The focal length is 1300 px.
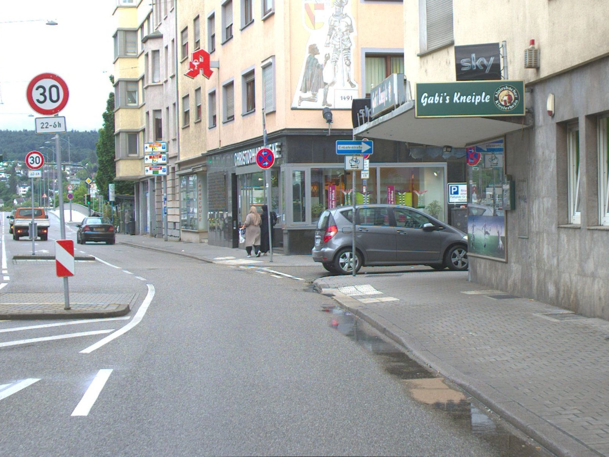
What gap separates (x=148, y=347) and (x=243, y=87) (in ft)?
118

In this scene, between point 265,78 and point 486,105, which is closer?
point 486,105

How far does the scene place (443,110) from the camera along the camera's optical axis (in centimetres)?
1865

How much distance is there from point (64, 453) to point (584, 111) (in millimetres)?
10162

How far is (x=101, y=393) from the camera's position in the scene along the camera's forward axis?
10.9m

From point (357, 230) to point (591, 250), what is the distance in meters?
13.3

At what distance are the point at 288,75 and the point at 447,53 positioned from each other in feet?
59.1

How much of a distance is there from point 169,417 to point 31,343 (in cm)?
561

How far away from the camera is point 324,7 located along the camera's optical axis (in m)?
39.8

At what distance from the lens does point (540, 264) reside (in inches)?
755

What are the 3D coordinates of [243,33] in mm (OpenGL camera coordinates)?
(-2336, 7433, -50084)

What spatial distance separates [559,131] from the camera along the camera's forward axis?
17.9m

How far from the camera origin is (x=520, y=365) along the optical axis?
12.6 metres

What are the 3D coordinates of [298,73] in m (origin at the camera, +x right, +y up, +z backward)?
(-0.18, 4.69, -39.61)

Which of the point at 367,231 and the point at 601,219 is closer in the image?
the point at 601,219

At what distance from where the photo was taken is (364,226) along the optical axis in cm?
2806

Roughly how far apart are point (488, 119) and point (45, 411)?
33.6ft

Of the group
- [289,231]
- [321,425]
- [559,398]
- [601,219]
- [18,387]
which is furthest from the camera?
[289,231]

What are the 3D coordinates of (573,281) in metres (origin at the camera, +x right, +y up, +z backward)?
(3.57, -0.70, -17.27)

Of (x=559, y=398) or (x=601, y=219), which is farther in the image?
(x=601, y=219)

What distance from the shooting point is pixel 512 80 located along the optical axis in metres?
20.0

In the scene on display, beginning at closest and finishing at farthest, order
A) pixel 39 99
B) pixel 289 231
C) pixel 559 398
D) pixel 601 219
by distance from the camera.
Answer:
pixel 559 398, pixel 601 219, pixel 39 99, pixel 289 231

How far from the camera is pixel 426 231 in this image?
29687 millimetres
